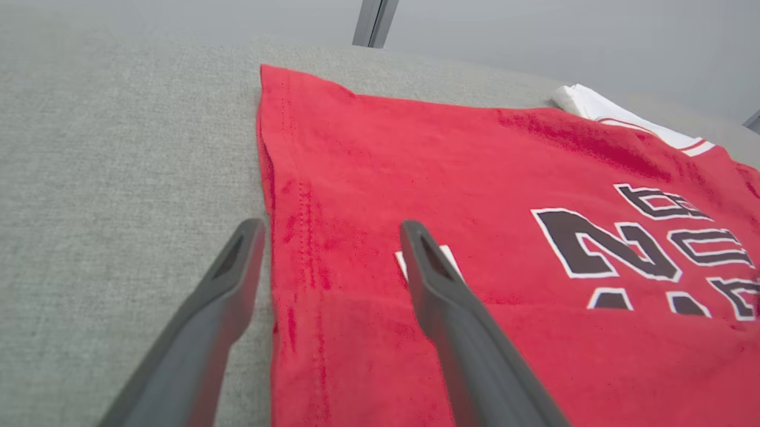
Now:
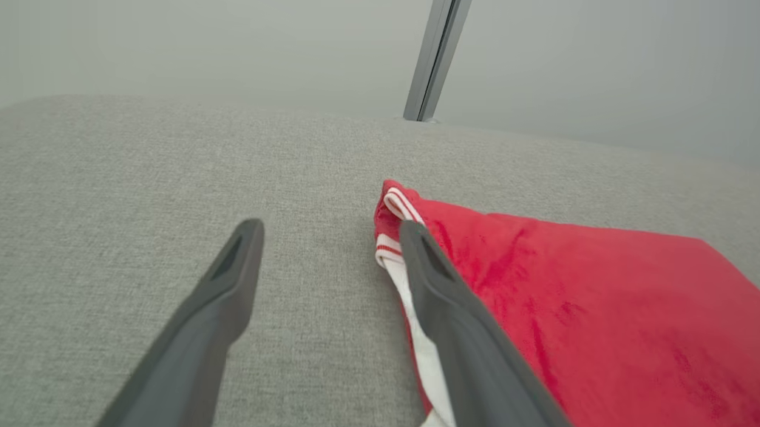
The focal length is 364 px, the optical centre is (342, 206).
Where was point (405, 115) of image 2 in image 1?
[355, 40]
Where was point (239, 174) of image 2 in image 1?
[153, 103]
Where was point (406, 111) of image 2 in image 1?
[356, 35]
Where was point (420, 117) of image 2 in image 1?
[371, 43]
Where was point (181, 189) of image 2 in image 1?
[74, 121]
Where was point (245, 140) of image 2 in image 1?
[162, 61]
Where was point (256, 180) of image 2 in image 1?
[175, 110]
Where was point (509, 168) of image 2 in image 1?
[470, 101]
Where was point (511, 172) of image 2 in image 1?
[472, 105]
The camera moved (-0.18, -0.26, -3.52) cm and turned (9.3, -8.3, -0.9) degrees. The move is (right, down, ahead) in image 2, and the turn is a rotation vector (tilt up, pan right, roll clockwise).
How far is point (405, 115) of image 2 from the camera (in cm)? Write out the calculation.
Match in image 1: (355, 40)
Lens distortion: small
Without the rotation = (355, 40) rotated by (-9.3, 8.3, 0.9) degrees = (408, 106)
Parallax in y = 106 - 115 = -9 px, too small to triangulate
Depth ≈ 70.3 cm
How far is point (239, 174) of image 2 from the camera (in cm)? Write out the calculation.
Match in image 1: (153, 103)
Lens distortion: small
Without the rotation = (153, 103) rotated by (-9.3, 8.3, 0.9) degrees = (221, 166)
Parallax in x = 221 - 239 = -18 px
Pixels from centre = 221 - 342 = -121 px
Depth = (focal length × move right - pixels from centre × move ahead) / parallax = (364 × (-0.18) - (-121) × (-3.52)) / (-18) = (-65.52 - 425.92) / (-18) = -491.44 / (-18) = 27.3 cm
